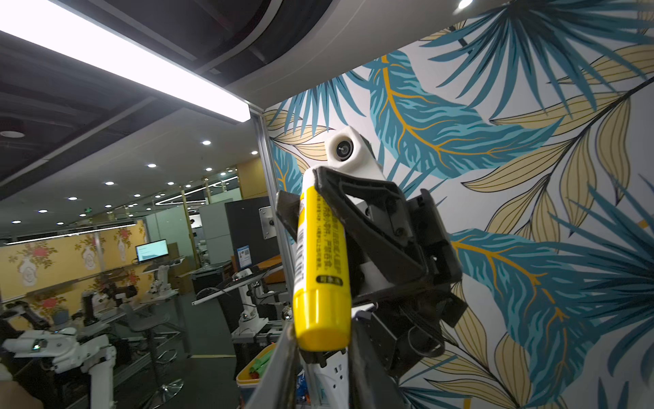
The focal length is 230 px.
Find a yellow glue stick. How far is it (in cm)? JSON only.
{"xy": [321, 286], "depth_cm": 8.9}
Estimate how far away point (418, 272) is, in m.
0.13
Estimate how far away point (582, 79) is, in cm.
50.1
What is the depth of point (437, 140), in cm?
59.8
